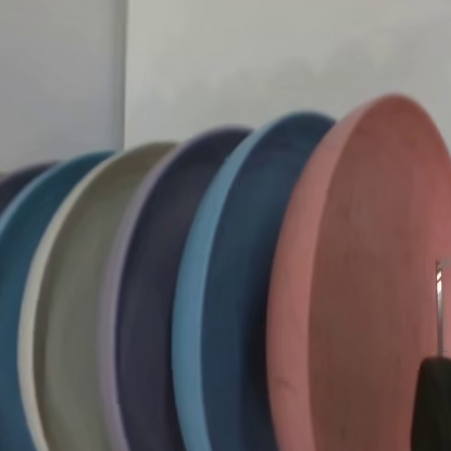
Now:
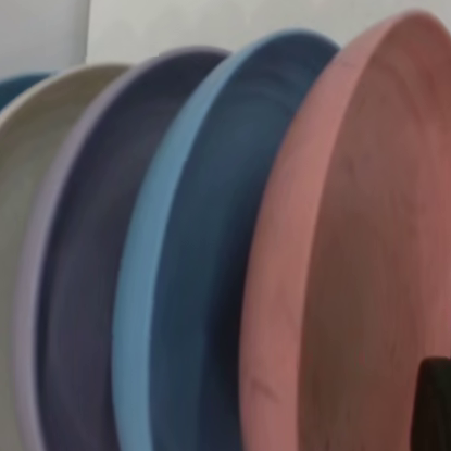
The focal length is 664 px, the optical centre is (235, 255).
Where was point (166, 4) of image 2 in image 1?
[194, 72]
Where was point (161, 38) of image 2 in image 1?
[191, 101]
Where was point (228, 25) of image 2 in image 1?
[248, 87]
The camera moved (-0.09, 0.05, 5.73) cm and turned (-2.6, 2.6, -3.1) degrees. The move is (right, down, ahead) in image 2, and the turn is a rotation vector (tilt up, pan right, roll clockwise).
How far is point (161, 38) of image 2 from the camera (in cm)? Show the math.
Match in image 1: (191, 101)
Lens distortion: small
Without the rotation = (191, 101) rotated by (2.6, -2.6, 3.1) degrees = (169, 65)
Disparity in y = 65 - 38 = 27 px
Pixels from centre = 65 - 255 = -190 px
Depth = (focal length * move down - pixels from centre * move ahead) / disparity = (664 * 0.05 - (-190) * 5.73) / 27 = (33.2 - (-1088.7)) / 27 = 1121.9 / 27 = 41.6 cm
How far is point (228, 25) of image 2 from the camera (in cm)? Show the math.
Match in image 1: (248, 87)
Lens distortion: small
Without the rotation = (248, 87) rotated by (2.6, -2.6, 3.1) degrees = (228, 55)
Disparity in y = 55 - 25 = 30 px
Pixels from centre = 55 - 255 = -200 px
Depth = (focal length * move down - pixels from centre * move ahead) / disparity = (664 * 0.05 - (-200) * 5.73) / 30 = (33.2 - (-1146)) / 30 = 1179.2 / 30 = 39.3 cm
